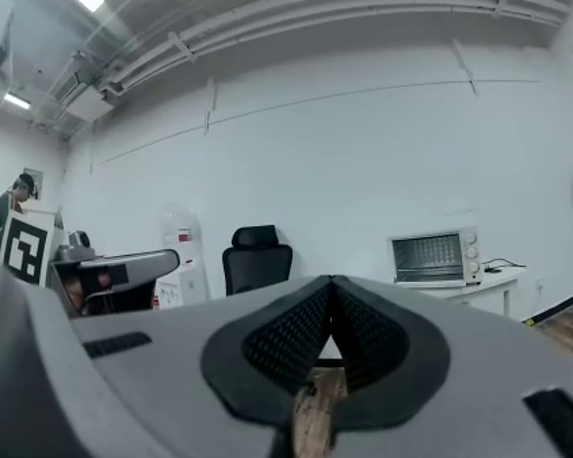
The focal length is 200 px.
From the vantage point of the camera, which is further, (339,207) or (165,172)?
(165,172)

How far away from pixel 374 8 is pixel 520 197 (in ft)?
6.36

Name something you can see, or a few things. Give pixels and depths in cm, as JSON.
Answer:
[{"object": "toaster oven", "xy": [431, 256], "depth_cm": 97.5}]

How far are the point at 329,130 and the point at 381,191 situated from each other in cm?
62.6

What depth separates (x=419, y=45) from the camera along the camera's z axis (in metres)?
1.10

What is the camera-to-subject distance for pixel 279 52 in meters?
1.59

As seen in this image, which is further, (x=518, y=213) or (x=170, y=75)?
(x=170, y=75)

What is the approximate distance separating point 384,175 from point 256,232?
1.03 metres

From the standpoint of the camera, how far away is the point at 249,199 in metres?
1.69

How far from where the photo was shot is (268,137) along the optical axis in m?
1.61

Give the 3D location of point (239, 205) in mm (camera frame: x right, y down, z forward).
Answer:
(-396, -188, 1723)

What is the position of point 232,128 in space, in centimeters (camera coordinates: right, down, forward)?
(-53.4, -90.0, 175.0)

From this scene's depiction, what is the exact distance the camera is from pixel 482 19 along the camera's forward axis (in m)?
0.76

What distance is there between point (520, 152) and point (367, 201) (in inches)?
53.96

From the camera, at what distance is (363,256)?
4.542 feet

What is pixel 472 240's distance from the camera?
0.63 m

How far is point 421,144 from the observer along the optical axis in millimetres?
1183
